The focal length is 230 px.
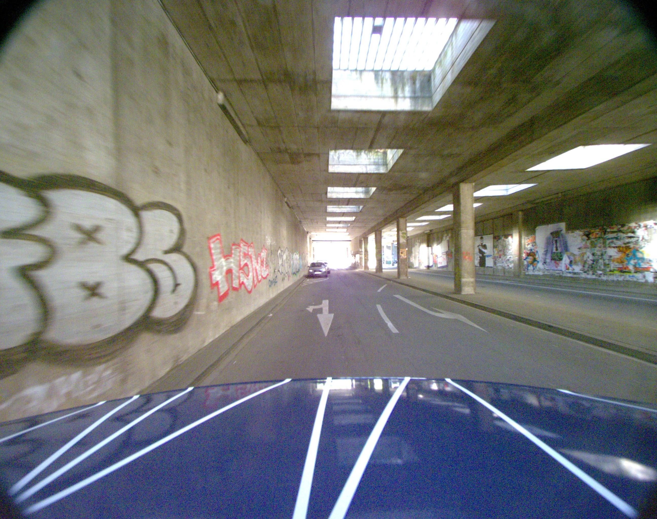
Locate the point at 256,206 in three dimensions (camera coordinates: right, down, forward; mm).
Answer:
(-2361, -1795, 7398)

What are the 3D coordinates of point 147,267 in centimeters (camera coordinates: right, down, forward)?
(-221, 7, 280)

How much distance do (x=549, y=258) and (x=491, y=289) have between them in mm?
5575

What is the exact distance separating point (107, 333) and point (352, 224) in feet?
67.0

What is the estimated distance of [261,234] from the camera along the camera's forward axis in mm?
7908

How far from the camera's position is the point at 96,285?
217cm

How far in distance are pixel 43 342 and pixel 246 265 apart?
4565 millimetres

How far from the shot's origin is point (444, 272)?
2393 cm

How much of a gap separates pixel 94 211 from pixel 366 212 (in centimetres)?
1501

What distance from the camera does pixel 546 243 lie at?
13947mm

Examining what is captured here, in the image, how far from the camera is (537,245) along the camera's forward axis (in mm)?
14532

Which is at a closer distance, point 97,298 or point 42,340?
point 42,340

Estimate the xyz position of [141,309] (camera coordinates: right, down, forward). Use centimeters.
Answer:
(-221, 55, 271)

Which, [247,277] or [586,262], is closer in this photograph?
[247,277]

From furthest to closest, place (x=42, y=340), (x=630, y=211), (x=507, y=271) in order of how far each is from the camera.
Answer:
(x=507, y=271)
(x=630, y=211)
(x=42, y=340)

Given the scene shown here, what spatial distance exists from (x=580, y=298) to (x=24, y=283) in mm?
13944

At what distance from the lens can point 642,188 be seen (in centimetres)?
965

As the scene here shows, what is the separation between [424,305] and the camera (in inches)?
311

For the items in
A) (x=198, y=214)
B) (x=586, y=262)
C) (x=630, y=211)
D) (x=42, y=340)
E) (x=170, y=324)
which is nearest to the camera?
(x=42, y=340)

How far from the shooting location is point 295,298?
10328 mm

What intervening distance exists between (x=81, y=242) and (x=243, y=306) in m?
4.22

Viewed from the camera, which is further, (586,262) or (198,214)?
(586,262)

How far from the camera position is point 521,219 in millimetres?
15512
